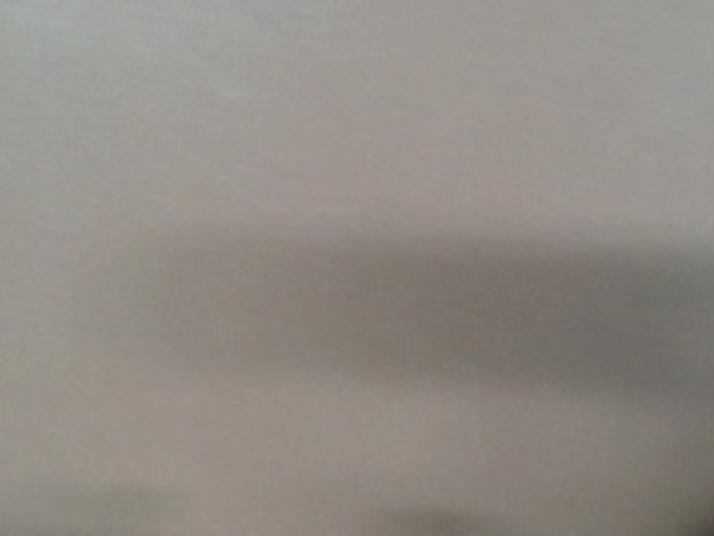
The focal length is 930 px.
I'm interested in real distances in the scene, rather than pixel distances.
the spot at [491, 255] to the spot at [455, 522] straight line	2.5 inches.
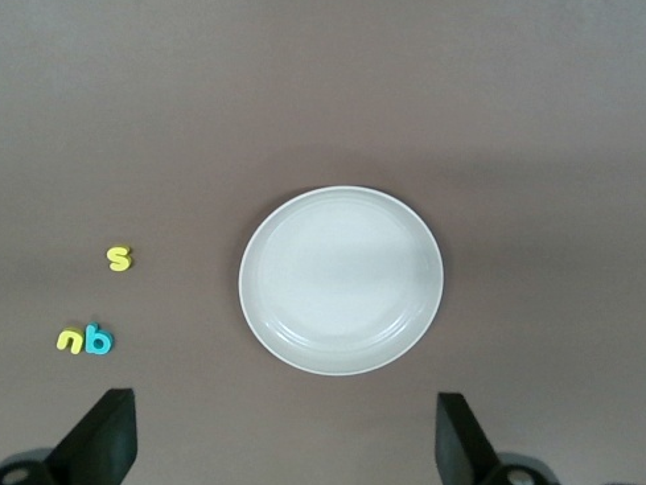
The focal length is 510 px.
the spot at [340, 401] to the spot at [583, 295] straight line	11.1 inches.
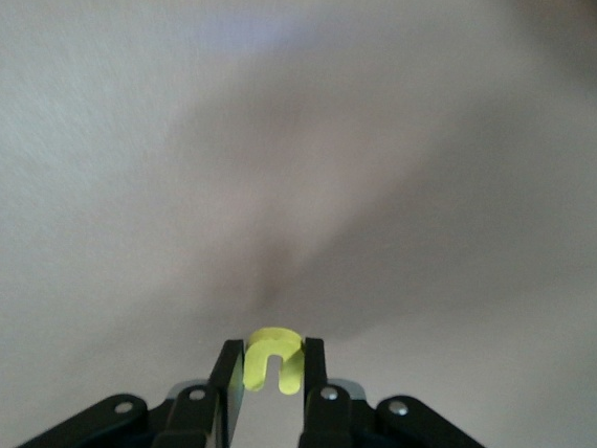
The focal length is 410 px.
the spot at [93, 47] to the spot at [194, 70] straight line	1.4 inches.
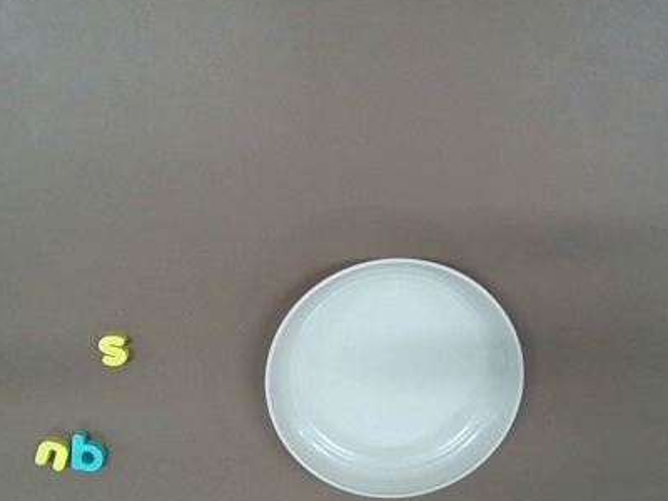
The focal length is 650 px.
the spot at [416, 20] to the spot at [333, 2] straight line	2.3 inches.
